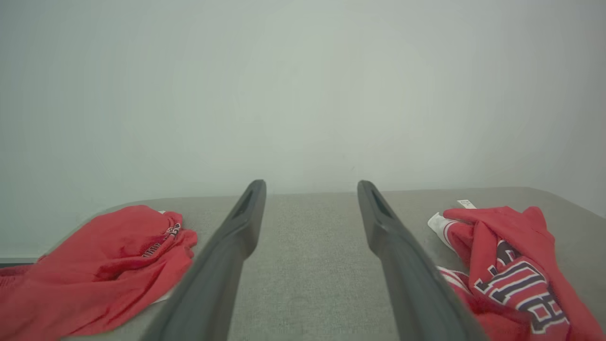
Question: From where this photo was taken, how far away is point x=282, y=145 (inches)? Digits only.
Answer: 23.8

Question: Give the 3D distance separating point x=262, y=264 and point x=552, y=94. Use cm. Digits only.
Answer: 96.2

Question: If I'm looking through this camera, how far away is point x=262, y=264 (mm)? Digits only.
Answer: 289

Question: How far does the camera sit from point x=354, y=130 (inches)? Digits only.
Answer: 24.2

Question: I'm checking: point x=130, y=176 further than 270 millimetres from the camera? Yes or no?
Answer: Yes.

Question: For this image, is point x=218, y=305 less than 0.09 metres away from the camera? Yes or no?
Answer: Yes.

